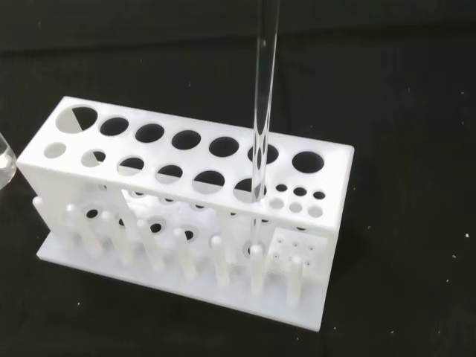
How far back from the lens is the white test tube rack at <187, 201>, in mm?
297 millimetres
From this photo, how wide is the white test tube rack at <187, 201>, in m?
0.132 metres
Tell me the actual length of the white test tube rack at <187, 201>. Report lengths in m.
0.227 metres
